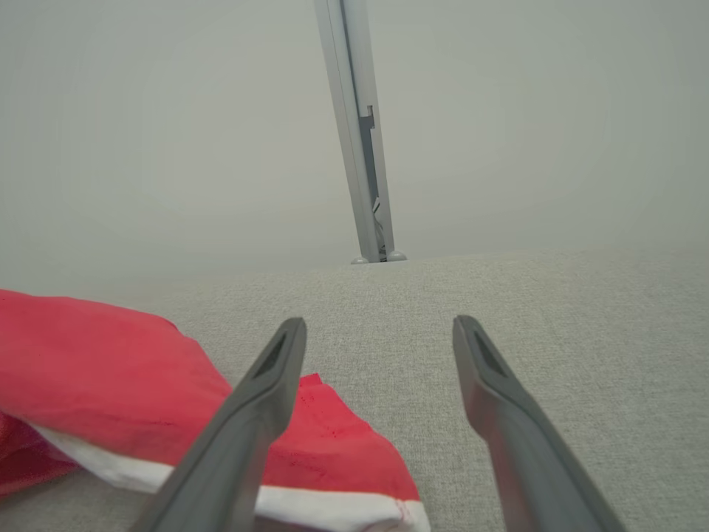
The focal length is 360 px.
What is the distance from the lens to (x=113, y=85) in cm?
63.5

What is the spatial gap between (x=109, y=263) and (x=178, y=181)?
0.875 ft

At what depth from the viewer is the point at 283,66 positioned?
1.948 ft

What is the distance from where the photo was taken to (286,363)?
87mm

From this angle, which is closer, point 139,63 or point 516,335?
point 516,335

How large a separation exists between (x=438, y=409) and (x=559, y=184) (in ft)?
1.838

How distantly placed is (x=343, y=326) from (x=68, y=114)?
0.688 metres

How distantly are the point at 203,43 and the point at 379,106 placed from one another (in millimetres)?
285

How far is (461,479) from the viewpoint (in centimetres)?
16.3

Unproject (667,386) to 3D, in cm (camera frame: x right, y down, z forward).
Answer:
(17.9, 6.8, 19.1)

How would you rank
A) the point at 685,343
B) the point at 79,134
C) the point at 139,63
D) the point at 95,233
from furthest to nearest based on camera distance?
1. the point at 95,233
2. the point at 79,134
3. the point at 139,63
4. the point at 685,343

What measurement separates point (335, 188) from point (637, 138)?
500 millimetres

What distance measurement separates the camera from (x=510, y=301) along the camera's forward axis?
0.955ft

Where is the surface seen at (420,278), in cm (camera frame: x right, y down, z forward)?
(6.5, 1.2, 36.0)

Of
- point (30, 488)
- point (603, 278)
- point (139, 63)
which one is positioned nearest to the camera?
point (30, 488)

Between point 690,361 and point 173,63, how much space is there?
74.0 centimetres

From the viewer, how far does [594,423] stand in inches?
6.99

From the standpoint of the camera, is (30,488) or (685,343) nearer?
(30,488)

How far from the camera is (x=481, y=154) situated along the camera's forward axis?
2.020 ft

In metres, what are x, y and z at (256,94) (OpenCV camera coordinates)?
(-0.157, -0.274, 0.617)

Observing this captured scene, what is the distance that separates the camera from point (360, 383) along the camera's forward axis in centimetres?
22.9

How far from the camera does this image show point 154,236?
0.757 m

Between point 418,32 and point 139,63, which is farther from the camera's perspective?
point 139,63
